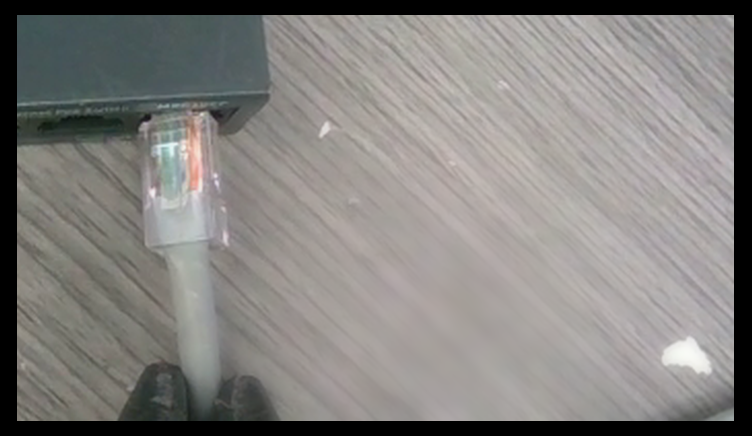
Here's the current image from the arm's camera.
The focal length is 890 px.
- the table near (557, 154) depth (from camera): 17.9 centimetres
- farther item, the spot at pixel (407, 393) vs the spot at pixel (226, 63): the spot at pixel (407, 393)
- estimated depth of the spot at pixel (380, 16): 17.1 centimetres
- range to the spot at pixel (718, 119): 19.3 centimetres
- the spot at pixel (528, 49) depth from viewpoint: 18.1 centimetres
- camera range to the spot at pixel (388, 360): 16.1 centimetres
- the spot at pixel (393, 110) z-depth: 16.9 centimetres
